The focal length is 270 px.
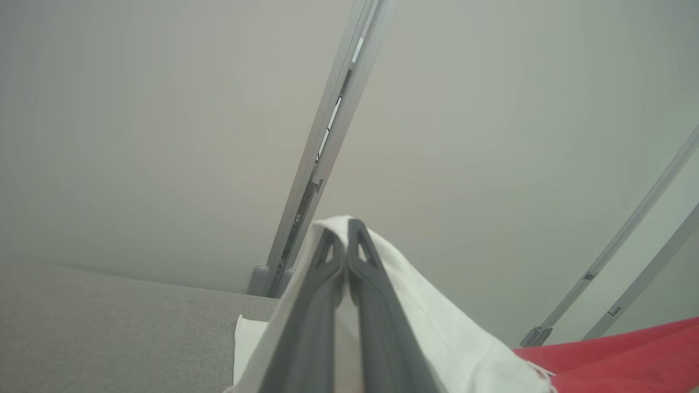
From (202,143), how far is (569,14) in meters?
0.834

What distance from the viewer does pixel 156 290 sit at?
1.120 feet

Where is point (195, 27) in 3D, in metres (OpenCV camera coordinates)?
(-0.260, -0.307, 0.444)

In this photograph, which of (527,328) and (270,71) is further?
(527,328)

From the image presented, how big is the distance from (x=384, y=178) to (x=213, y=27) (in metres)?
0.441

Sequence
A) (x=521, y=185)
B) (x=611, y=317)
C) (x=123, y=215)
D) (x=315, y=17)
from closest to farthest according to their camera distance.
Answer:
(x=315, y=17) → (x=123, y=215) → (x=521, y=185) → (x=611, y=317)

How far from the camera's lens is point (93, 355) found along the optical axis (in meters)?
0.240

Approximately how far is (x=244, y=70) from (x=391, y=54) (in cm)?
28.7

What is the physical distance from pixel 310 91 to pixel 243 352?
45.5 cm

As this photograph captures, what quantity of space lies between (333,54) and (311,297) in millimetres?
538

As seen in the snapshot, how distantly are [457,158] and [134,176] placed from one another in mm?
708

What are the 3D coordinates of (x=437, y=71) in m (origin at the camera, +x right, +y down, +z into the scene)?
(0.187, -0.290, 0.565)

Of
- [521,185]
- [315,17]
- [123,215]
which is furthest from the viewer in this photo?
[521,185]

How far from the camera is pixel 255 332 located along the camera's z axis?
0.334 m

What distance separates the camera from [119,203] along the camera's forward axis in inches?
21.38

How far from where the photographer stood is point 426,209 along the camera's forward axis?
2.300ft

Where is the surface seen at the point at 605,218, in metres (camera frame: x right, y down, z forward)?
(0.819, 0.032, 0.826)

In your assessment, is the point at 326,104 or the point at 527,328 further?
the point at 527,328

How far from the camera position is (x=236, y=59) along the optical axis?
0.476m

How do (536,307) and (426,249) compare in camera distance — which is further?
(536,307)

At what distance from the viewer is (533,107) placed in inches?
25.15

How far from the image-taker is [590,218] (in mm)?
815

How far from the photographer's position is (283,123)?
54.1 centimetres
